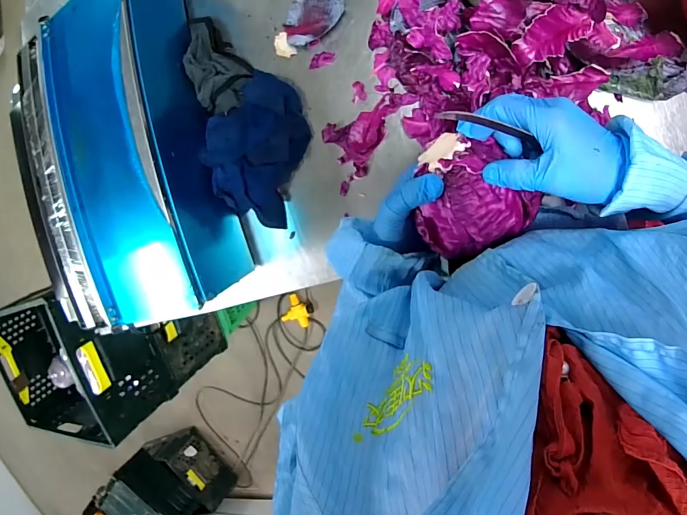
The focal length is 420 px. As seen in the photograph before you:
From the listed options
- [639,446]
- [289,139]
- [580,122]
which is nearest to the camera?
[639,446]

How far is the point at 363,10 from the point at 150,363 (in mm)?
920

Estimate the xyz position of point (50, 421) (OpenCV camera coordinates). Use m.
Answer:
(-0.880, 0.483, 0.940)

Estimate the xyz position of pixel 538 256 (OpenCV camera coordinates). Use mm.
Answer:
(133, 0, 266)

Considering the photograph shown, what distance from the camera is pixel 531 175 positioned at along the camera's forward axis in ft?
0.891

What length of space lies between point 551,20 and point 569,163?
26.0cm

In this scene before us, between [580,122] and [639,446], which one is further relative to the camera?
[580,122]

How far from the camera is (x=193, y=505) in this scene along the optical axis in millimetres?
1573

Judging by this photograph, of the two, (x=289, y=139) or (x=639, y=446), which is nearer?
(x=639, y=446)

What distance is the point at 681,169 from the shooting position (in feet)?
0.740

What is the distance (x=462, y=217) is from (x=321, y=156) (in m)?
0.291

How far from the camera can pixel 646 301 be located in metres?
0.188

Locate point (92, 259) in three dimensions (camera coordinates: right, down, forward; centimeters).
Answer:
(-35.6, 0.6, 51.5)

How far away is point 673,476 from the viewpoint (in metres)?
0.109

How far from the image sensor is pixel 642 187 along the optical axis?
230 millimetres

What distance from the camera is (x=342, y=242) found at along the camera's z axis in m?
0.374

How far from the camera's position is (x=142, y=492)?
4.699 feet

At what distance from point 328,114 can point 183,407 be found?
66.66 inches

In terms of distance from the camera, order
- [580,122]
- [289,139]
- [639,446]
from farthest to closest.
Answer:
[289,139] > [580,122] > [639,446]

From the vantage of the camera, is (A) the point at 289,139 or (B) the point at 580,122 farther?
(A) the point at 289,139

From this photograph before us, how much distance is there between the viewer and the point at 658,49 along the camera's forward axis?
1.211ft

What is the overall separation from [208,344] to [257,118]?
0.861m

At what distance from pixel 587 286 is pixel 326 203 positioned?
0.419m
